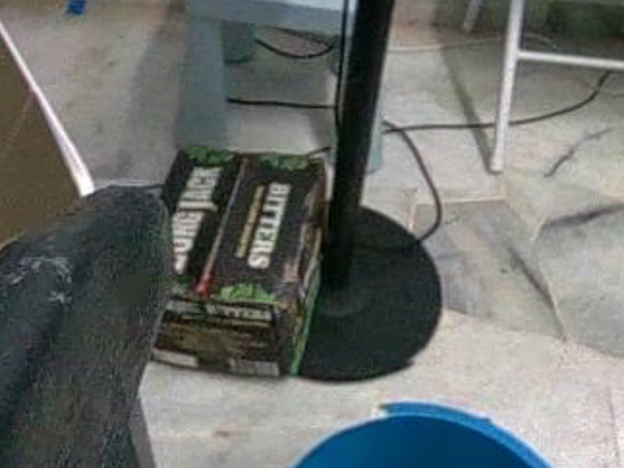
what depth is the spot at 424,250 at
1059 mm

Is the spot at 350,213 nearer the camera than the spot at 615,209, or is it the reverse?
the spot at 350,213

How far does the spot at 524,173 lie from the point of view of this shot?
1203 mm

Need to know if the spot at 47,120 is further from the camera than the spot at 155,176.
no

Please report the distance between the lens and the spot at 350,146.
854 mm

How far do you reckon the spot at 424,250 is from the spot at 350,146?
260 mm

